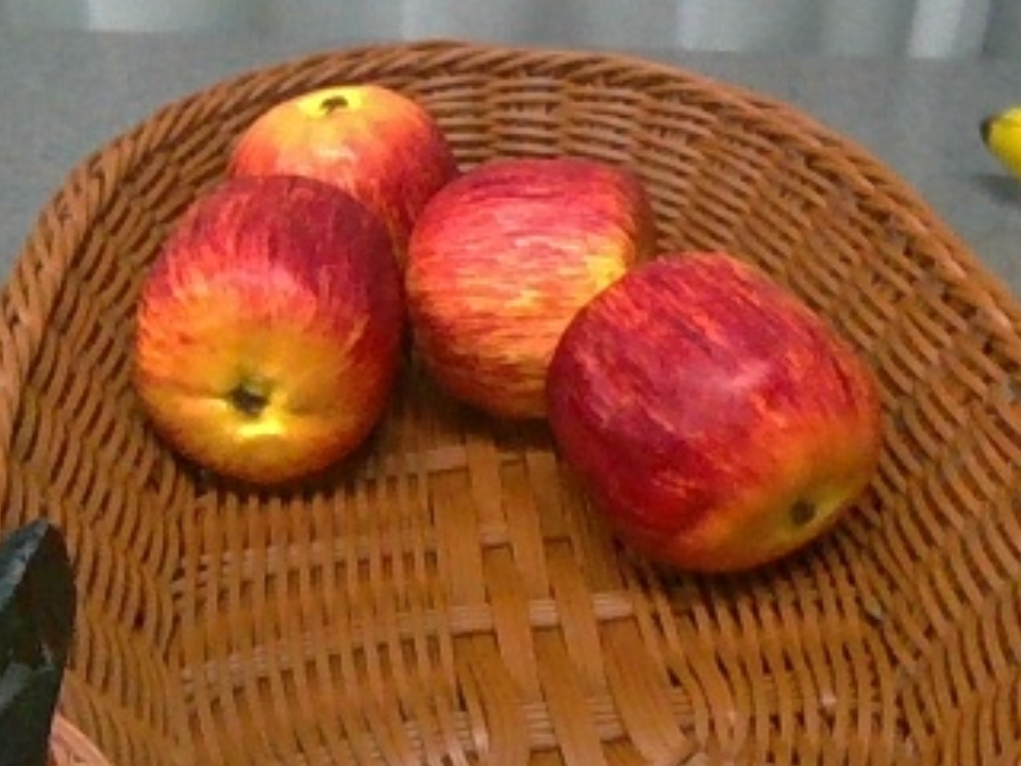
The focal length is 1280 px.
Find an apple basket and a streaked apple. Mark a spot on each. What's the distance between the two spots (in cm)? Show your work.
Apple basket: pixel (403, 751), depth ≈ 25.1 cm
Streaked apple: pixel (716, 416), depth ≈ 26.3 cm
Gap in the image plane ≈ 9.1 cm
Depth gap = 26.3 - 25.1 = 1.2 cm
Distance = √(gap in the image plane² + depth gap²) = √(9.1² + 1.2²) = 9.2 cm
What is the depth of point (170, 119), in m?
0.388
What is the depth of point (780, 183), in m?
0.396
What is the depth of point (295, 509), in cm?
31.4
